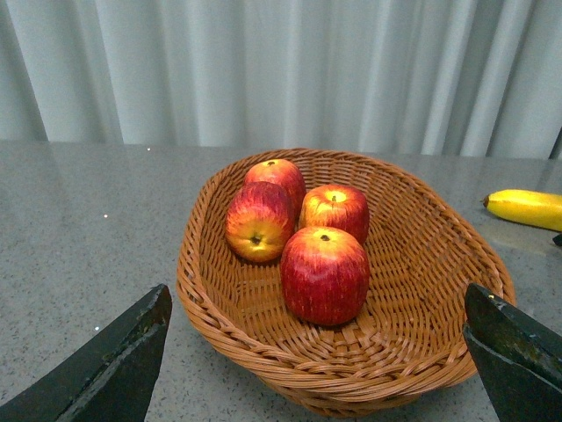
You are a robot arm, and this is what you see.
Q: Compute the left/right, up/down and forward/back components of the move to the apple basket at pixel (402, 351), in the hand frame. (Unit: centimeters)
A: The move that takes the tool tip to the apple basket at pixel (402, 351), in its own frame, is 7.7 cm right, 13.6 cm down and 8.8 cm forward.
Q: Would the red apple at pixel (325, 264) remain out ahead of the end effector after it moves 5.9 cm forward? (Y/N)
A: Y.
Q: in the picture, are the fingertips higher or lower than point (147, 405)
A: In the picture, the fingertips appear higher than point (147, 405).
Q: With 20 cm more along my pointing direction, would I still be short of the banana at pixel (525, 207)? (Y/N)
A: Y.
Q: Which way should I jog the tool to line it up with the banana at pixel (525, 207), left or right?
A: With the gripper as reference, the banana at pixel (525, 207) sits to the right.
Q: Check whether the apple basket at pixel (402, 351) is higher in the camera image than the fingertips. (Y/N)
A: N.
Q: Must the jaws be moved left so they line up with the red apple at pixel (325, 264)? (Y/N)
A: N.
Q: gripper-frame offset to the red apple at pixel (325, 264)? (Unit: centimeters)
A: The TCP reaches the red apple at pixel (325, 264) after a tool-frame translation of 2.2 cm right, 8.2 cm down and 11.8 cm forward.
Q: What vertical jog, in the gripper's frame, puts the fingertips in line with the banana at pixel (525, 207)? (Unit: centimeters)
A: For the arm to point straight at the banana at pixel (525, 207), its up/down shift in the gripper's own frame is 13.1 cm down.
